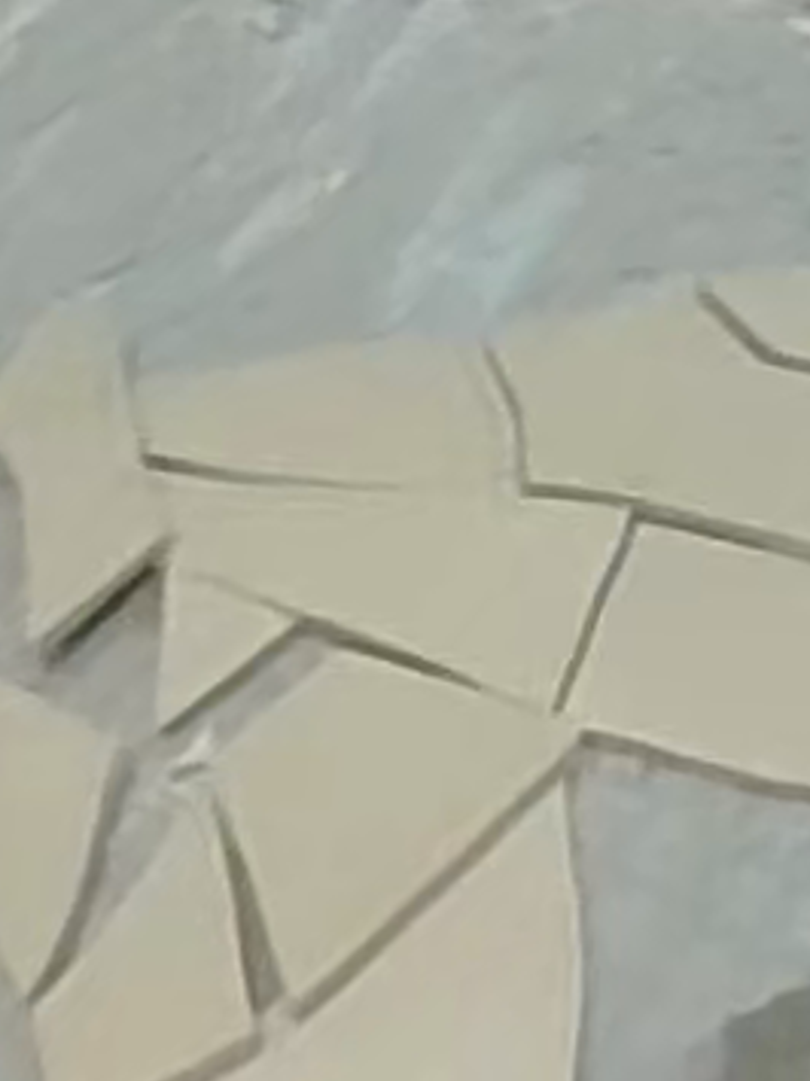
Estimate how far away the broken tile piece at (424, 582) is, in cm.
80.2
